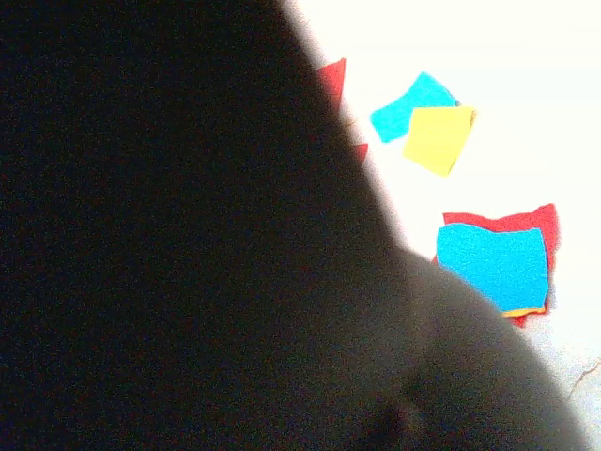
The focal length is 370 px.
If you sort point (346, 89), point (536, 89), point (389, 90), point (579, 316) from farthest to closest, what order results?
1. point (346, 89)
2. point (389, 90)
3. point (536, 89)
4. point (579, 316)

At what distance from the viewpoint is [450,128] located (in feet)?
0.862

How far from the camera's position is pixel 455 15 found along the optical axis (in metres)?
0.274

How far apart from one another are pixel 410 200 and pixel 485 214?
59 mm

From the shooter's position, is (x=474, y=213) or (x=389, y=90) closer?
(x=474, y=213)

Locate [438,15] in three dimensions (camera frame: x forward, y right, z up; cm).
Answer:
(28.7, 10.9, 16.5)

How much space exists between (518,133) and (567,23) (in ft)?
0.217

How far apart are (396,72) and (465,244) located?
16.3 cm

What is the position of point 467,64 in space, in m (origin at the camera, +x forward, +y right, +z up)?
(0.260, 0.120, 0.115)

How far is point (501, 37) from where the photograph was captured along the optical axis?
0.798ft

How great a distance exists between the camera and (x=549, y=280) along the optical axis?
0.656 ft

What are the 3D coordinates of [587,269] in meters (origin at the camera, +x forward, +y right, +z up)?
(0.188, 0.148, -0.022)

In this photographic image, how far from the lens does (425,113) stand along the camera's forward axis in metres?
0.281

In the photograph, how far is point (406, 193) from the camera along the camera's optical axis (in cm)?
28.5

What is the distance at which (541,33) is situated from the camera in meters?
0.224

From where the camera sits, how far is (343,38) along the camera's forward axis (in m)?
0.377

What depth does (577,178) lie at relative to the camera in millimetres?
197

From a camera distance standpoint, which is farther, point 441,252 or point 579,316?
point 441,252

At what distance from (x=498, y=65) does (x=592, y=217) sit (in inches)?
4.60

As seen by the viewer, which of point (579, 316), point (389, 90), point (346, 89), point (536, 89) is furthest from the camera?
point (346, 89)

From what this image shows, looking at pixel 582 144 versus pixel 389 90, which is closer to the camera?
pixel 582 144

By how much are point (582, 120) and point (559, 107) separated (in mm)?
16

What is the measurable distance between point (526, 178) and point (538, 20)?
10.0cm
